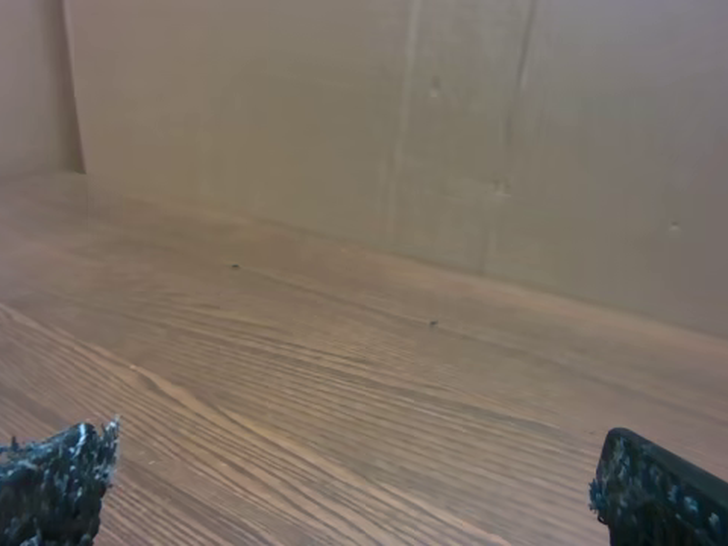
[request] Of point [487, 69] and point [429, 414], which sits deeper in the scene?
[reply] point [487, 69]
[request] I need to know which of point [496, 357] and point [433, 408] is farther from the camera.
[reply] point [496, 357]
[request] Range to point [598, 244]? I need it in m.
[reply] 0.571 m
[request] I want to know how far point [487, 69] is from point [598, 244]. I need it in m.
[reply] 0.241 m
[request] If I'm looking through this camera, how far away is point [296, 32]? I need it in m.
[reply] 0.663 m
